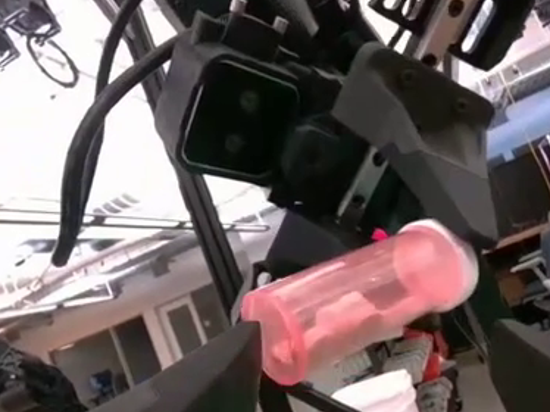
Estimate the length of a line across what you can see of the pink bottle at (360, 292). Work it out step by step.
Physical size ≈ 2.3 cm
Opposite edges: (344, 254), (382, 341)
Size in the image = √((382 - 344)² + (341 - 254)²) = 95 px
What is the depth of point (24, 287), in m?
4.834
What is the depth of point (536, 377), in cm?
8.7
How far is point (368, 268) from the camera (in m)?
0.114
